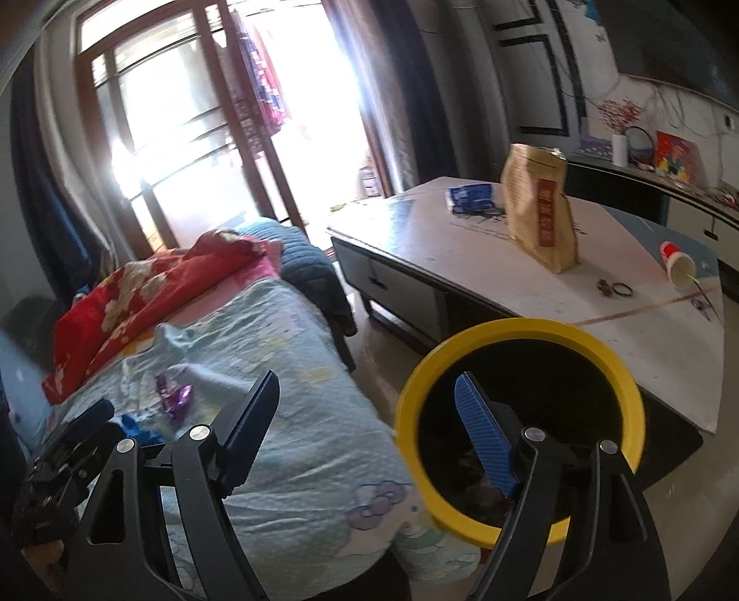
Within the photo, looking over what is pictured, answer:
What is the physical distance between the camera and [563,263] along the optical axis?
490mm

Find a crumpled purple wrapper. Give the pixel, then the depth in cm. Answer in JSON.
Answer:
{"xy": [174, 399], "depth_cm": 26.9}

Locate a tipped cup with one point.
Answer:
[677, 264]

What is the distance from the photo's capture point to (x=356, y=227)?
1007 millimetres

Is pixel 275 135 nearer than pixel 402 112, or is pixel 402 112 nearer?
pixel 402 112

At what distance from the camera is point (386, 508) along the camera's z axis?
16.1cm

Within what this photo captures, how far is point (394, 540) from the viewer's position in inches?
6.57

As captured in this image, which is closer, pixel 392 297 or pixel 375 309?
pixel 392 297

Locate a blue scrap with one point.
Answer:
[139,429]

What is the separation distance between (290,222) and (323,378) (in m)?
1.66

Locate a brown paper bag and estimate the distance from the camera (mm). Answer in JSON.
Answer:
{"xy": [541, 208], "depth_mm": 454}

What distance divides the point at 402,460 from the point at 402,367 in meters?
0.82

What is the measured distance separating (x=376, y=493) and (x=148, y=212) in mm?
1838

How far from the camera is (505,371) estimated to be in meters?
0.34

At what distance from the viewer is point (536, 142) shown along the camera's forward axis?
1.60 m

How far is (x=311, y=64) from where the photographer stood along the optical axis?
1700 mm

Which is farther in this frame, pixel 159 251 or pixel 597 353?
pixel 159 251

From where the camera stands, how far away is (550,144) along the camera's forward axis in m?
1.52

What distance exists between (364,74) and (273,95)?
74.1 cm

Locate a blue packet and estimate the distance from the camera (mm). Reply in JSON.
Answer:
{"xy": [471, 197], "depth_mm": 836}

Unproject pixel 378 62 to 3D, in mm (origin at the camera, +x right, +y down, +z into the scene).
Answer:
(65, -1440, 1236)

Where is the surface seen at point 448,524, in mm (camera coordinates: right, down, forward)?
(63, 173, 167)

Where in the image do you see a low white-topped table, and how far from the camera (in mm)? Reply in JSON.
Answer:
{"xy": [462, 259], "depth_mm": 639}
